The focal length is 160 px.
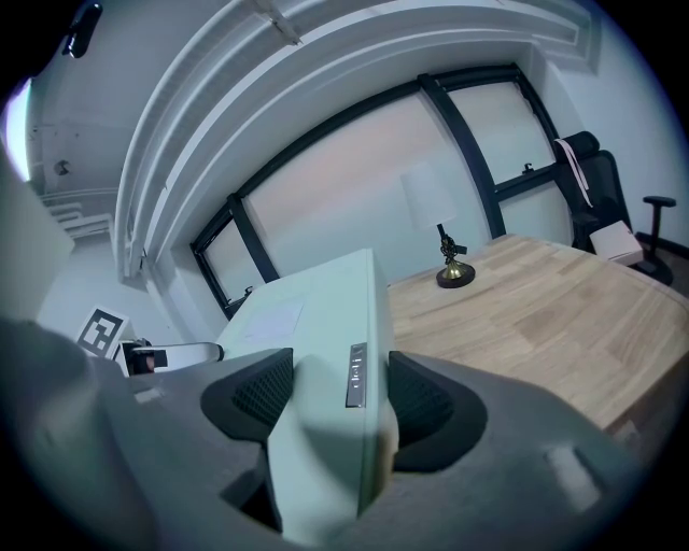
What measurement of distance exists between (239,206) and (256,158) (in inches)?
17.23

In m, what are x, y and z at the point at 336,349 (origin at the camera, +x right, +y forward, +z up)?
(-0.005, 0.102, -0.049)

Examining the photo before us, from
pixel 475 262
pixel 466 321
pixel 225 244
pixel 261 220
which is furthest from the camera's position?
pixel 225 244

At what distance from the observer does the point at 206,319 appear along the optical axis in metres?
1.398

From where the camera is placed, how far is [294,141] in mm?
890

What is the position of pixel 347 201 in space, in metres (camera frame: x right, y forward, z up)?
(0.022, 0.986, 0.463)

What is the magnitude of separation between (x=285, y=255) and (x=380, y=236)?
728mm

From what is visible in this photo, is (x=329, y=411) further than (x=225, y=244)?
No

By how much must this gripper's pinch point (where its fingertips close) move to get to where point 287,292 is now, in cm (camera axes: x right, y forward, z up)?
(-5.0, 5.5, 3.5)

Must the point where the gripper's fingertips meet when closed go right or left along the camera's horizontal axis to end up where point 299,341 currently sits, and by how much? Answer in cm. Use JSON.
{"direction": "left", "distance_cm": 2.6}

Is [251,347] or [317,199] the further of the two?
[317,199]

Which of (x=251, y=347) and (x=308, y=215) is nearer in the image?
(x=251, y=347)

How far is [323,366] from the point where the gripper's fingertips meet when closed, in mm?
13

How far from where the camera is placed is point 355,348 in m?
0.098

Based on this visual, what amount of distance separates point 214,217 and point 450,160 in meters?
1.902

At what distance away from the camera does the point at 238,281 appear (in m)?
1.473

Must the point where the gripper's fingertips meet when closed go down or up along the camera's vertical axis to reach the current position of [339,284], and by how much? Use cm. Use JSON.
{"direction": "up", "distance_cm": 4.4}

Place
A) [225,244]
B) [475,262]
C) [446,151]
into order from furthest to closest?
[225,244]
[446,151]
[475,262]

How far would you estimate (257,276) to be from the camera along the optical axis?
137.6cm

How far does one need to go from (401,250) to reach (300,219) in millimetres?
717

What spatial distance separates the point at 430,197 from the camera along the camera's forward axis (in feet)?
1.212

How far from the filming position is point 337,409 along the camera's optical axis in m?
0.072

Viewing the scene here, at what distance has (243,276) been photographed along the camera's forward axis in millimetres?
1426

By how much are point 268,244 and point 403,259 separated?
1.028m

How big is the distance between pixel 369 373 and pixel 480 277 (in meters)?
0.528

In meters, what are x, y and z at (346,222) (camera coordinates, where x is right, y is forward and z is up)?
(0.016, 1.030, 0.340)

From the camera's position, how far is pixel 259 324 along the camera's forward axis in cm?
14.4
